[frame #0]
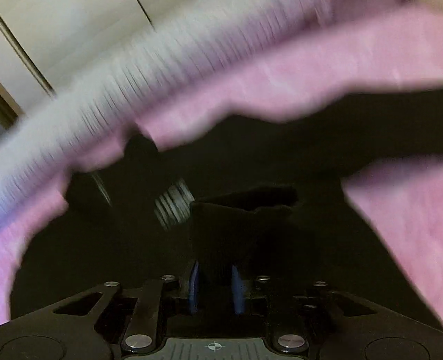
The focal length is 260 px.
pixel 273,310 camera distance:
0.07m
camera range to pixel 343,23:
0.43m
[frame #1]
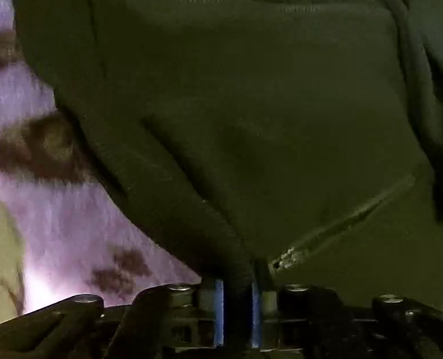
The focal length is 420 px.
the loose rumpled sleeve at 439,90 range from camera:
0.31m
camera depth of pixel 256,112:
0.20m
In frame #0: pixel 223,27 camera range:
0.38m
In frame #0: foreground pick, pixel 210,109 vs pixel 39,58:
pixel 210,109
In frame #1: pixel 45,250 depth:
0.18m
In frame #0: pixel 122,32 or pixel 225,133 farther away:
pixel 122,32
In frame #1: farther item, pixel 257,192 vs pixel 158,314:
pixel 257,192
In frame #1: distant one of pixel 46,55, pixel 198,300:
pixel 46,55
